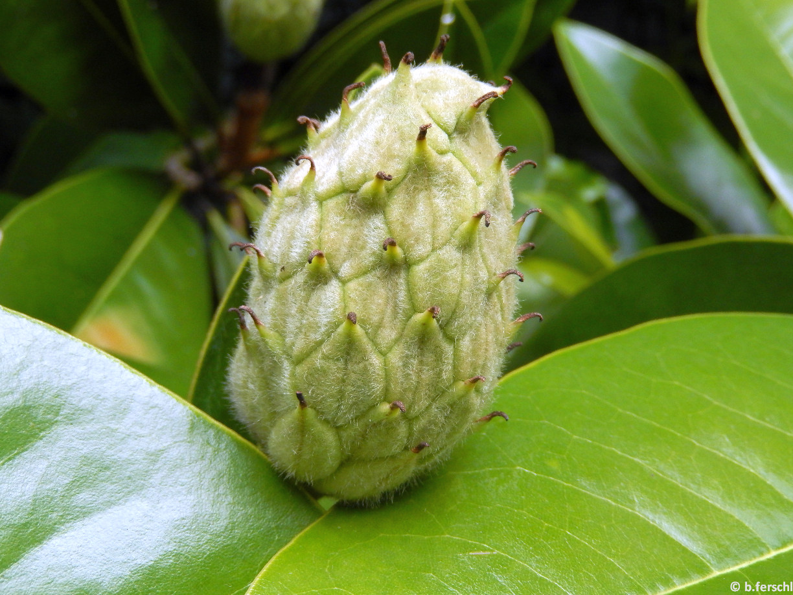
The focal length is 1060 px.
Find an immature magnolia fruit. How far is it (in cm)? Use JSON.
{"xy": [381, 287], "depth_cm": 16.0}
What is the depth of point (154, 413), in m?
0.167
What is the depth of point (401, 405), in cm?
16.2
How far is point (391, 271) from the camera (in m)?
0.159
